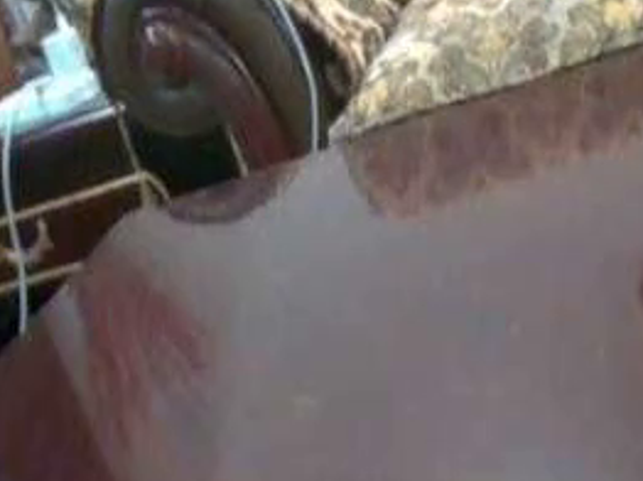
Query: dist the point at (192, 344) to the point at (276, 50)? (Unit: m) A rough figure will do. Number only.
Result: 0.71
Query: Say the depth of the point at (101, 295). (Unit: m) A rough figure will do. Number only.
Result: 0.70
Query: Measure the point at (89, 190) to the point at (101, 295), straight line. (Unit: m) A rough figure will do. Number only.
Result: 0.80
Query: From where this photo was taken, how far away is the point at (276, 50)? (Unit: m) A rough figure will do. Number only.
Result: 1.22
Query: nearer the camera? the point at (89, 190) or the point at (308, 295)
Result: point at (308, 295)
Query: Q: distance between the point at (278, 268) and the point at (308, 295)? (Unit: m) A rough figure will do. Number only.
Result: 0.06
Query: What's the distance from my viewpoint to the point at (192, 344)? (Unit: m) A rough figure will do. Number only.
Result: 0.56
Query: Which is closer to where the photo was taken from, the point at (278, 268) or the point at (153, 92)?
Result: point at (278, 268)
